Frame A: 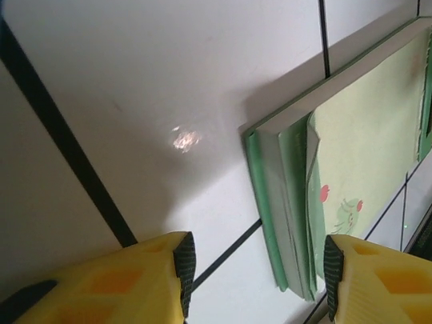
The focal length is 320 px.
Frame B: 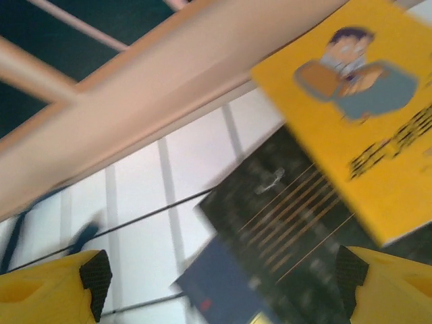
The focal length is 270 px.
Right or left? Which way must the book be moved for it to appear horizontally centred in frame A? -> left
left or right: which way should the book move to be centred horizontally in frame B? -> left
